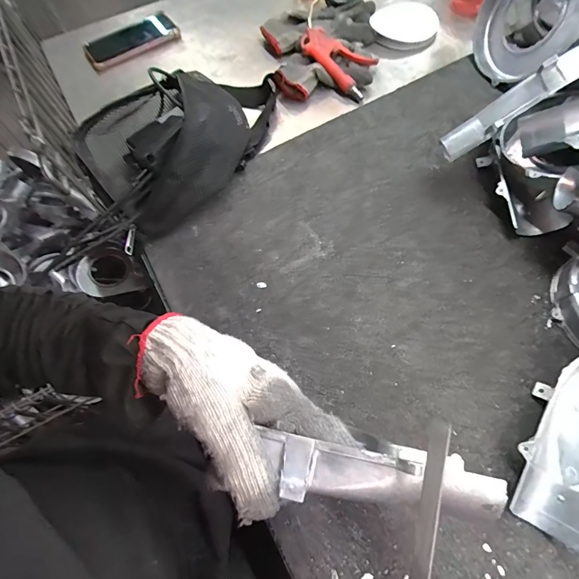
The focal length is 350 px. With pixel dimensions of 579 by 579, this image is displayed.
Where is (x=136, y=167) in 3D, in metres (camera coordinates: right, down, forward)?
(-0.207, -0.166, 0.470)

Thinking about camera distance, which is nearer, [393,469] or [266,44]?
[393,469]

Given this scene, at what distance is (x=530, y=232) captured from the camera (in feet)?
1.46

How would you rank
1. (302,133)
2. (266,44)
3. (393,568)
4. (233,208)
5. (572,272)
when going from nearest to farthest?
1. (393,568)
2. (572,272)
3. (233,208)
4. (302,133)
5. (266,44)

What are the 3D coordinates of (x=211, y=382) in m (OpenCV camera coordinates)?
(-0.047, 0.055, 0.208)

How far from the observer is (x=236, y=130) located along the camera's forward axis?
0.50 m

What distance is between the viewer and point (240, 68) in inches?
24.20

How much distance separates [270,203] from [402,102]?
280 mm

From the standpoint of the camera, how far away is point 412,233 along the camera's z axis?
446mm

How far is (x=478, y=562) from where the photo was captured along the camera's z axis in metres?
0.30

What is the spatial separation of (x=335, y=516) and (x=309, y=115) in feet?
1.77

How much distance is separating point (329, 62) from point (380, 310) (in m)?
0.42

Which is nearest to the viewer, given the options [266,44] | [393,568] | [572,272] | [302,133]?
[393,568]

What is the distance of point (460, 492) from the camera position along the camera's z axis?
198mm

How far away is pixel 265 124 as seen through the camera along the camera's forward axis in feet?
1.76

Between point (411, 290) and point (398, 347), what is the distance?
7.3 centimetres

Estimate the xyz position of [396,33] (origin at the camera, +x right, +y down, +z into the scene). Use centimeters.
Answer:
(19.4, -46.6, 63.2)

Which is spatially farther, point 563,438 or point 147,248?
point 147,248

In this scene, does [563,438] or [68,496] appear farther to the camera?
[68,496]

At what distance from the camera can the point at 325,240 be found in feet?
1.47

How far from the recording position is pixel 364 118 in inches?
21.34

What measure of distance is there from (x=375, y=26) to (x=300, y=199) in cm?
40.8

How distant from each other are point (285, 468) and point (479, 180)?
18.03 inches
